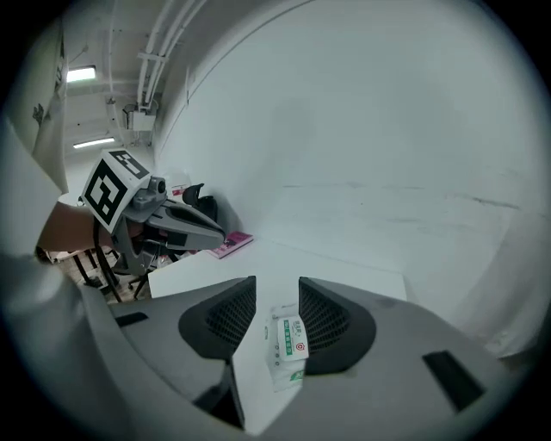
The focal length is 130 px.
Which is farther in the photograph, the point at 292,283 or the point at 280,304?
the point at 292,283

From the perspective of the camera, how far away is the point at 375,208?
0.391 metres

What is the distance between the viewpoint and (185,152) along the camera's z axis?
1.283 m

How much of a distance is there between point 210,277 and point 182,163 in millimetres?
1643

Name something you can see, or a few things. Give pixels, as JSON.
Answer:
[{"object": "pack", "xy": [288, 347]}]

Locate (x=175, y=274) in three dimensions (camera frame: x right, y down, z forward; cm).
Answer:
(-51.2, 28.7, 52.6)

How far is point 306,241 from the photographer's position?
1.959 ft

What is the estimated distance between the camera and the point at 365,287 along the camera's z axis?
1.204ft

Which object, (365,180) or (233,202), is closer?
(365,180)

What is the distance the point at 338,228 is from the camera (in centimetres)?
49.0

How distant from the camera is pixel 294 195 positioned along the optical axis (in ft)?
1.897

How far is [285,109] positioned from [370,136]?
0.384 metres

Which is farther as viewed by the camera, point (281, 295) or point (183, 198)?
point (183, 198)

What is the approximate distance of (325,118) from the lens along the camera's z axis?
41.2 centimetres

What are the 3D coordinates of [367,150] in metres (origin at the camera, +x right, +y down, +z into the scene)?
(0.309, -0.230, 0.363)

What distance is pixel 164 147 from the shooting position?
2.061 meters

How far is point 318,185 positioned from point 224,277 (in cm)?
54.6

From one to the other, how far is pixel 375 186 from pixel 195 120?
5.162 feet
